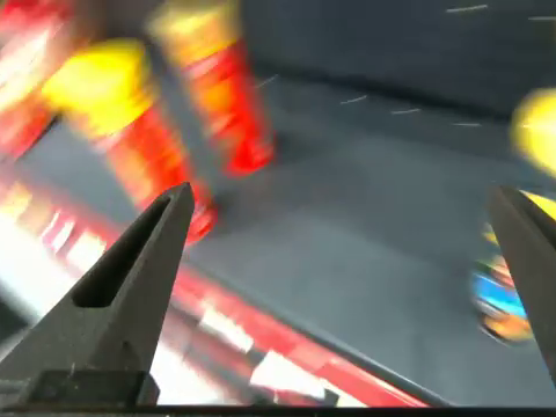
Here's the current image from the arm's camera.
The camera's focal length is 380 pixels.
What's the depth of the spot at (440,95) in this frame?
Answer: 49.7 cm
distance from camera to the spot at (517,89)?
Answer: 43.9 cm
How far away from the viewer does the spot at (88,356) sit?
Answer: 6.8 cm
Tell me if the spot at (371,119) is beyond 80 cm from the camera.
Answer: No
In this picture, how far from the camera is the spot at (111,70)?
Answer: 30.6 cm
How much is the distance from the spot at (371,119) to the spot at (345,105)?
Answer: 5.0 cm
